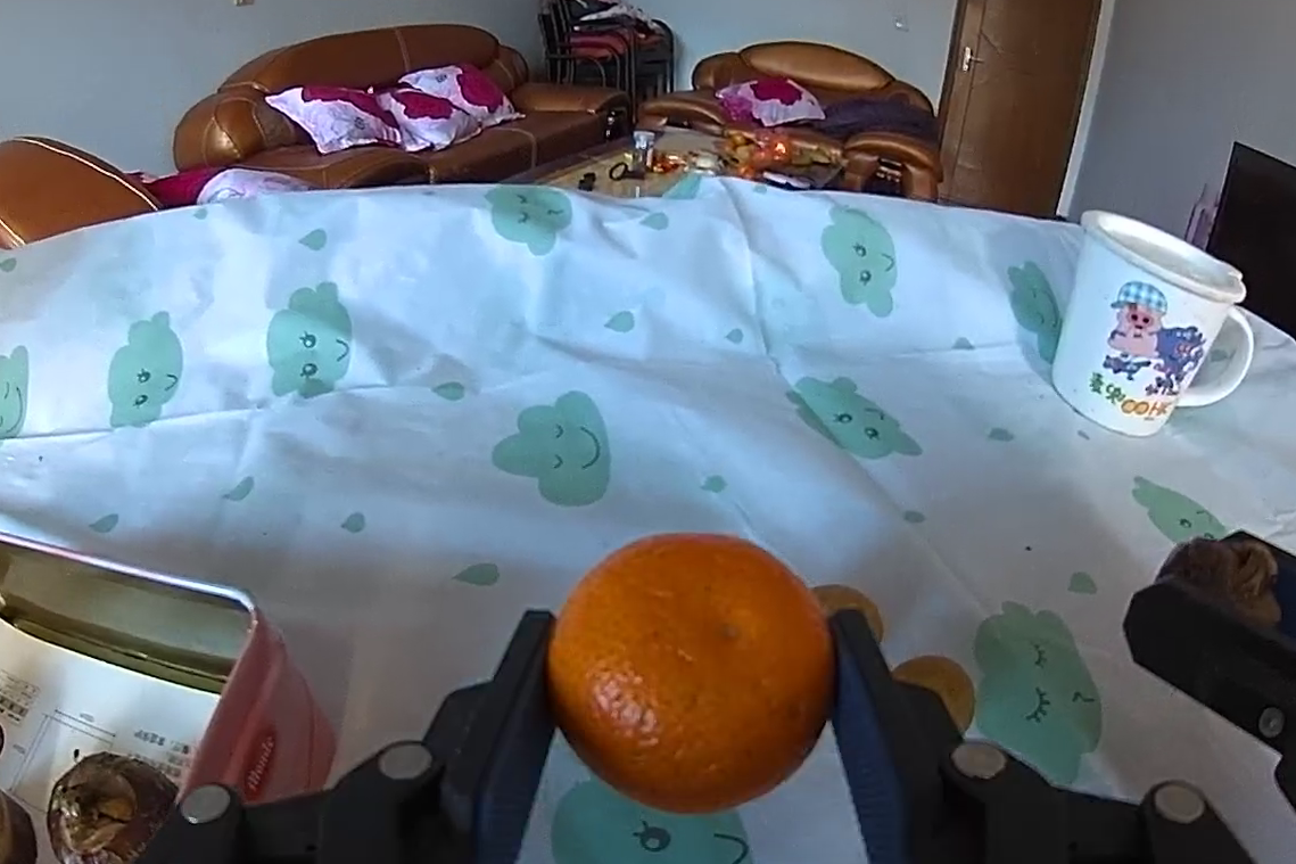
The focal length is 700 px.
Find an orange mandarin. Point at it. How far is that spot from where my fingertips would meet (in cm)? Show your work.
Where the fingertips would meet: pixel (692, 633), depth ≈ 13.1 cm
Orange mandarin: pixel (691, 676), depth ≈ 9.3 cm
Ahead = object depth - fingertip depth = 9.3 - 13.1 = -3.8 cm
Right of the fingertips ≈ 0.0 cm
Down from the fingertips ≈ -0.4 cm
Distance = √(ahead² + right² + down²) = √((-3.8)² + 0.0² + (-0.4)²) = 3.8 cm
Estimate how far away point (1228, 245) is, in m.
1.498
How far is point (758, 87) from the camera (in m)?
3.194
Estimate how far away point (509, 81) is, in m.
3.170
